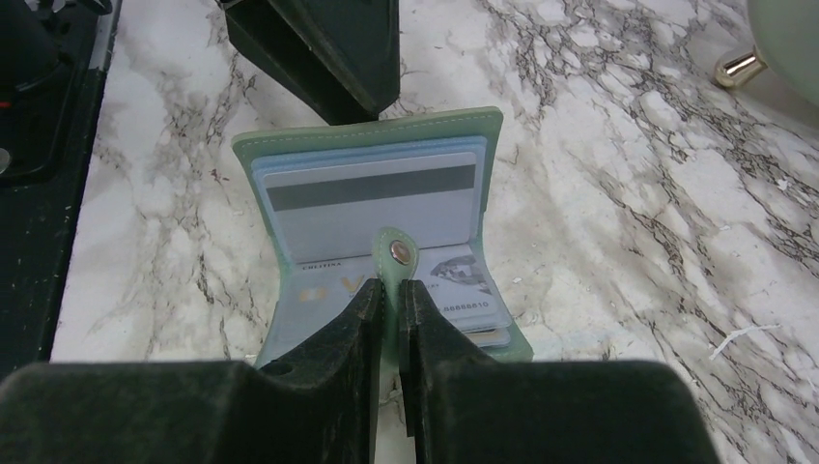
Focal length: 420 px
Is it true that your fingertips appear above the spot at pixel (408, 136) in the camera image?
No.
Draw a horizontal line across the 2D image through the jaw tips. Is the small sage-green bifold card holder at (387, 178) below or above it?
Above.
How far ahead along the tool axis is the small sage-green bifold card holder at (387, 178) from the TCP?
37 mm.
